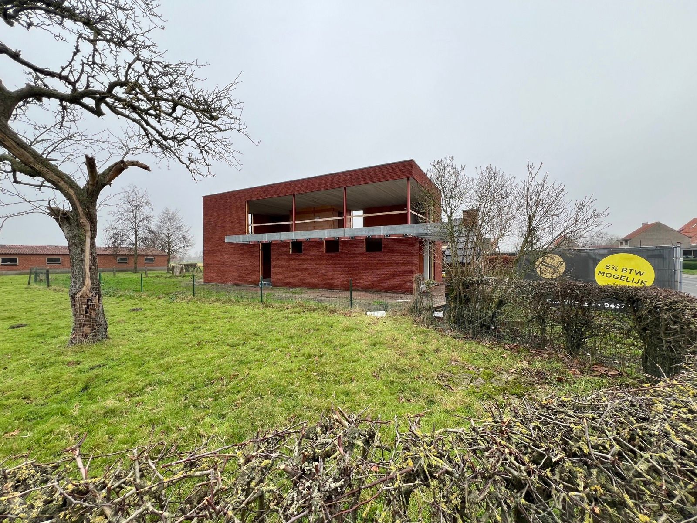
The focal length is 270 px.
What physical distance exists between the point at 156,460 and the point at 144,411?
2807mm

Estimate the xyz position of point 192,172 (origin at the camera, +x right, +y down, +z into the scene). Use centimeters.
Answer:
(-411, -234, 709)

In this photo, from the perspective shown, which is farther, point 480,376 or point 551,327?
point 551,327

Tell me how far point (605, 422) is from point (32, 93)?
9.20m

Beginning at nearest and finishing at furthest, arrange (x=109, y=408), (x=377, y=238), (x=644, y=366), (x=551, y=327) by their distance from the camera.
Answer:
(x=109, y=408) < (x=644, y=366) < (x=551, y=327) < (x=377, y=238)

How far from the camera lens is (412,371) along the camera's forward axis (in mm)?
4207

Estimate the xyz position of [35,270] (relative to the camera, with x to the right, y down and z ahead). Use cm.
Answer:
(-2150, 64, 1853)

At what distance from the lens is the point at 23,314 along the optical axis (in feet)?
27.4

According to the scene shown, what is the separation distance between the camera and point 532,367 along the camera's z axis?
4.34m

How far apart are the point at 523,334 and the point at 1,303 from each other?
704 inches

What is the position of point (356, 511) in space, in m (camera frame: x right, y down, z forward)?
(0.03, 0.88, 0.95)

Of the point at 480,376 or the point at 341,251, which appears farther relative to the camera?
the point at 341,251

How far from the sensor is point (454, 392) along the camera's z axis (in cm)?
353

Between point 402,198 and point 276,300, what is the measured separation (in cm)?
1013

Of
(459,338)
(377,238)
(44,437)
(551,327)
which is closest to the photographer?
(44,437)

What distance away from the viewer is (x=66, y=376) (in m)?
4.02

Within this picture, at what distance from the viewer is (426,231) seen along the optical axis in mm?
10477

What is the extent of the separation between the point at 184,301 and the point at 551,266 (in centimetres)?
1297

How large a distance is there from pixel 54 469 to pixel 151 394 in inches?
118

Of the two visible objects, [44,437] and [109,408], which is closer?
[44,437]

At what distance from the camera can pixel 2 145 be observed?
15.6 ft

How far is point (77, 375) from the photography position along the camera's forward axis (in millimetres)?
4086

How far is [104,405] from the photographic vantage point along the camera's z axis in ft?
10.7
